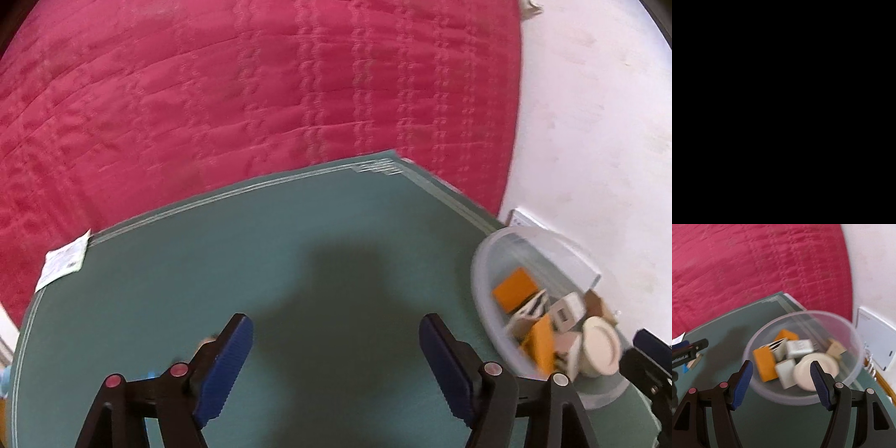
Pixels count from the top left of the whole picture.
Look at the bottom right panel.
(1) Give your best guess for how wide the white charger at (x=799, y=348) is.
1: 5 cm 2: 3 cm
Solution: 2
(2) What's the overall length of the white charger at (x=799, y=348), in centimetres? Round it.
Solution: 5 cm
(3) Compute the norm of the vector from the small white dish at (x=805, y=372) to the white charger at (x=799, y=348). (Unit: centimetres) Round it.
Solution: 4 cm
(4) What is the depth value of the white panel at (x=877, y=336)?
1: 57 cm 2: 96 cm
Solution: 1
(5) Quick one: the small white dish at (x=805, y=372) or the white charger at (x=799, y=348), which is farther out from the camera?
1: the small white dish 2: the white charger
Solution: 2
